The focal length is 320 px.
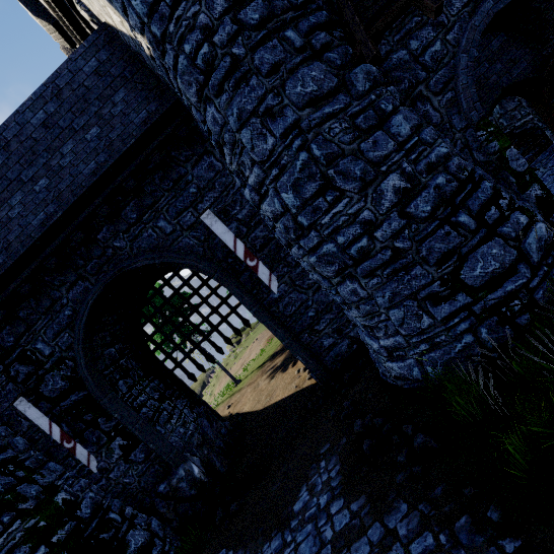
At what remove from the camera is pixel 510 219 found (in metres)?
5.59

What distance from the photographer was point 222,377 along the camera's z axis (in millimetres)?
42111

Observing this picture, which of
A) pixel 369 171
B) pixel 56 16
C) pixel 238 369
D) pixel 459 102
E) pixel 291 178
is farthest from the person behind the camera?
pixel 238 369

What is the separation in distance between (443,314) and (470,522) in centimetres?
297

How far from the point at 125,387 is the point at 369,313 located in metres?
8.54

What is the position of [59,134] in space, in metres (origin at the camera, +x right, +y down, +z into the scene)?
(-5.57, -3.63, 8.66)

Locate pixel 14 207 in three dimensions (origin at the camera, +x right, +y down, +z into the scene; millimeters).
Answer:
(-6779, -1775, 8646)

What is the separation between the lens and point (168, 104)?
8741 mm

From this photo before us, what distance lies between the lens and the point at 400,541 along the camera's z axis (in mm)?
4114

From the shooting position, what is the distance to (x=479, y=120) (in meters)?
6.42

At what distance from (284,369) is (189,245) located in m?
7.93

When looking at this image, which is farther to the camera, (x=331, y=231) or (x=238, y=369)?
(x=238, y=369)

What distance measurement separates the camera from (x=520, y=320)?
17.2ft

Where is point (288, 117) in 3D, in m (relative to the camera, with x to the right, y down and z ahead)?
(0.20, -2.57, 5.40)

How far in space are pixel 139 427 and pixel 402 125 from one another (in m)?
9.99

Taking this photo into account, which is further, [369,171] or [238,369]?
[238,369]

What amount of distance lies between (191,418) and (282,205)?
9.73m

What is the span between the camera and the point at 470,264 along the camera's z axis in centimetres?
532

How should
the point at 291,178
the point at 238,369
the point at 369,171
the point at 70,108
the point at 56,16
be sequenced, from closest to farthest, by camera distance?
the point at 369,171, the point at 291,178, the point at 70,108, the point at 56,16, the point at 238,369

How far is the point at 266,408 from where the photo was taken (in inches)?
500

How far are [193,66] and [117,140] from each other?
3.93m

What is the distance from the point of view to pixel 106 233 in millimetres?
9282

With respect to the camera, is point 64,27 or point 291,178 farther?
point 64,27
